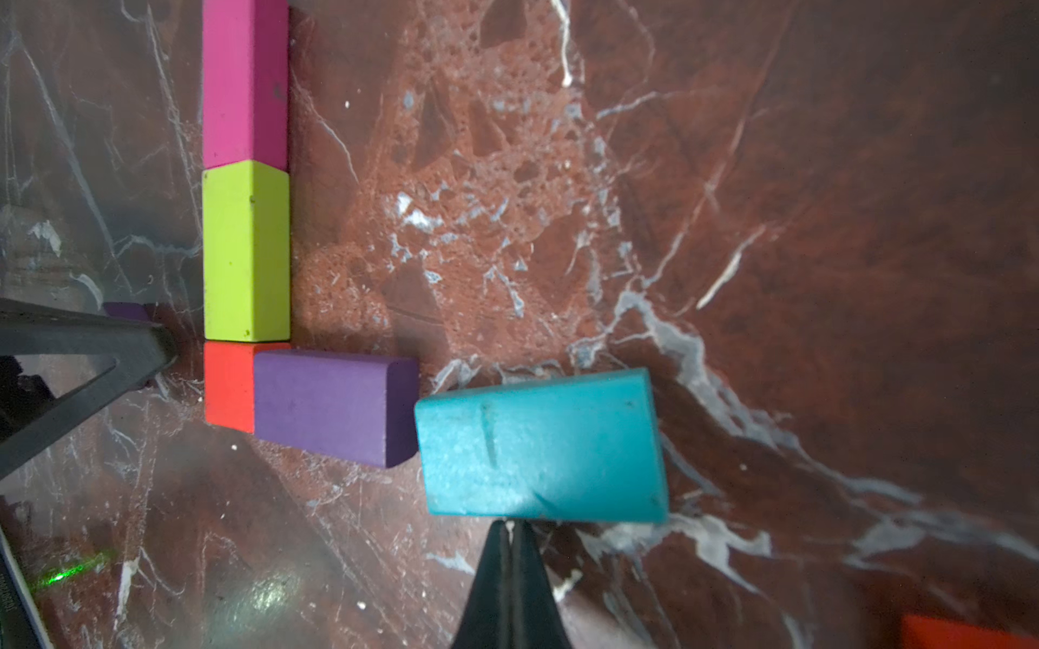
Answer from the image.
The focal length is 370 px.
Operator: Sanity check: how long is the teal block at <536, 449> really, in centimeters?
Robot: about 6.0cm
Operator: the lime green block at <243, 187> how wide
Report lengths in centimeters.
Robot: about 3.2cm
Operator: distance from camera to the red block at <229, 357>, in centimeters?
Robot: about 13.3cm
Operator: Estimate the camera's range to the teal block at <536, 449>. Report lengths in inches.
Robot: about 3.4in
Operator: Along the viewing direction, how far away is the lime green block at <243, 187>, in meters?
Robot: about 0.128m
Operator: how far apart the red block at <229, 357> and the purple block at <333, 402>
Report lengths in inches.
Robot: about 2.1in
